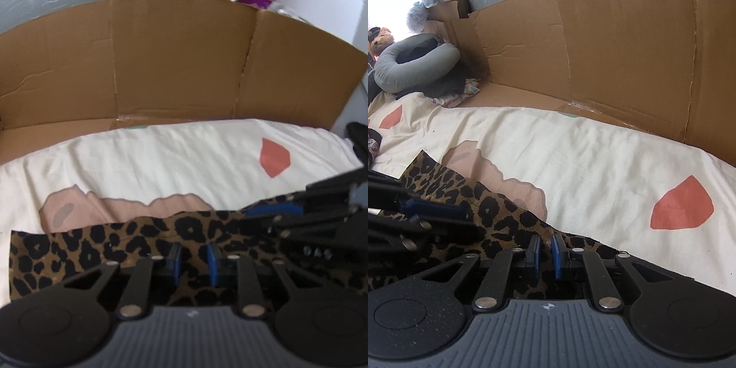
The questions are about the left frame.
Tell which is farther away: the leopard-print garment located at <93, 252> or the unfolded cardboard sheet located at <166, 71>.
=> unfolded cardboard sheet
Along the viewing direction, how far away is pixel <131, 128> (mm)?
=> 302
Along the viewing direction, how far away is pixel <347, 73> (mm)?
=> 232
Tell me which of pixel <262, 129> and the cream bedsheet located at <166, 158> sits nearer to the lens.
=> cream bedsheet located at <166, 158>
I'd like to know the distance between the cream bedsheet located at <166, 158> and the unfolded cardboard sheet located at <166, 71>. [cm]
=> 13.7
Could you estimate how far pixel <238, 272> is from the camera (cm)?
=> 8.2
